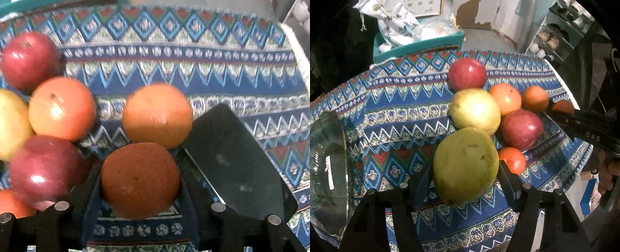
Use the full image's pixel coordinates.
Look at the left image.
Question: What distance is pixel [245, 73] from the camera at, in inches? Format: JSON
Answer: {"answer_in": 9.4}

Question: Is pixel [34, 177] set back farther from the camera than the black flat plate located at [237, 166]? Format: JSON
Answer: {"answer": false}

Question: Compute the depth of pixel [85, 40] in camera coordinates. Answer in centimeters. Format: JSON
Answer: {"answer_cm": 22.9}

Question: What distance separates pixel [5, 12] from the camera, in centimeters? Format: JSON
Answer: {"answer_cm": 30.4}

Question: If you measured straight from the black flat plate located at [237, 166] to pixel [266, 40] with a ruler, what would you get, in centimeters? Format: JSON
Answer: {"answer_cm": 20.7}

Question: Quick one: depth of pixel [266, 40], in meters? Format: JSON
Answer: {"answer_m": 0.250}

